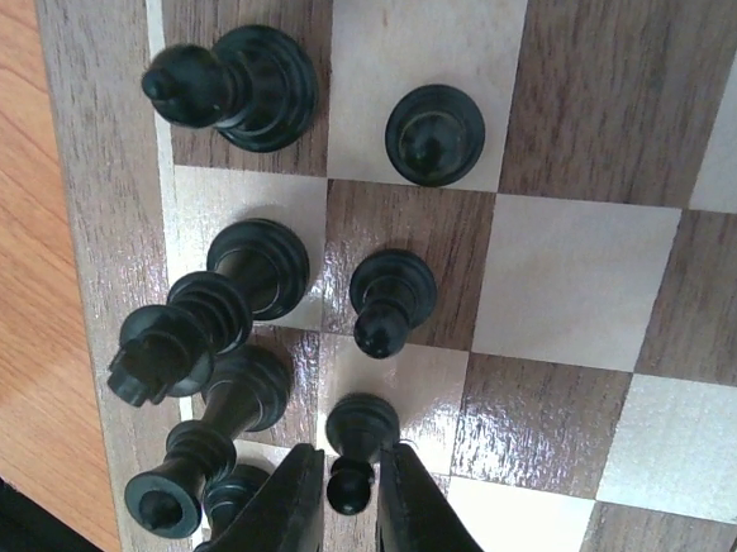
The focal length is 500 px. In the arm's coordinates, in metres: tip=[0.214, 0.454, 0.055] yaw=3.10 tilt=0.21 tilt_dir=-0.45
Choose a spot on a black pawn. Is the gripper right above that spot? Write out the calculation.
Black pawn: at (434, 128)
Where the gripper would land: (355, 471)
Error right in the image ~ 0.011 m
Error up in the image ~ 0.063 m
Image right, in the arm's axes = (cos(yaw), sin(yaw)) = (cos(3.10), sin(3.10)) = (-0.999, 0.042)
Image up, in the arm's axes = (-sin(yaw), cos(yaw)) = (-0.042, -0.999)
Move = error right * image right + error up * image up = 0.011 * (-0.999, 0.042) + 0.063 * (-0.042, -0.999) = (-0.014, -0.062) m
Target = tip + move = (0.214, 0.454) + (-0.014, -0.062) = (0.200, 0.392) m
Length of the move = sqrt((-0.014)**2 + (-0.062)**2) = 0.064 m
Lined up (within 0.02 m)? 0.064 >= 0.02, so no
